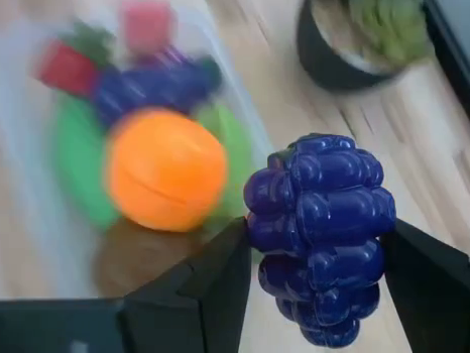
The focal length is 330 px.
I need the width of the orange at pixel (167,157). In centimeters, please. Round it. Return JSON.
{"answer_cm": 5}
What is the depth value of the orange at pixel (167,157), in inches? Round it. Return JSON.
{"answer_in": 5}
